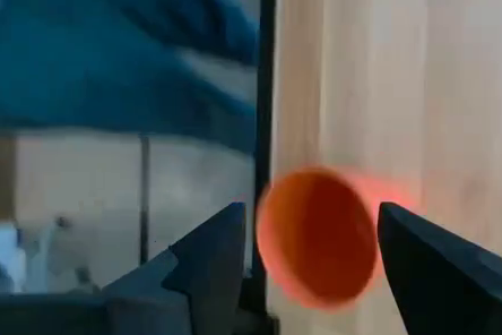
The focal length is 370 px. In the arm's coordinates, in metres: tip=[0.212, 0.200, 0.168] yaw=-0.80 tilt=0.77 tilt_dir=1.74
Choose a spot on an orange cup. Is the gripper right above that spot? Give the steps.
Orange cup: pixel (331, 240)
Going straight down, the gripper lands at: (462, 194)
Offset right in the image ~ -0.088 m
Offset up in the image ~ -0.037 m
Image right, in the arm's axes = (cos(yaw), sin(yaw)) = (cos(-0.80), sin(-0.80)) = (0.697, -0.717)
Image up, in the arm's axes = (-sin(yaw), cos(yaw)) = (0.717, 0.697)
Move = offset right * image right + offset up * image up = -0.088 * (0.697, -0.717) + (-0.037) * (0.717, 0.697) = (-0.088, 0.037) m
Goal = tip + move = (0.212, 0.200) + (-0.088, 0.037) = (0.124, 0.237) m
Distance to move = sqrt((-0.088)**2 + 0.037**2) = 0.095 m
Lined up (within 0.02 m)? 0.095 >= 0.02, so no
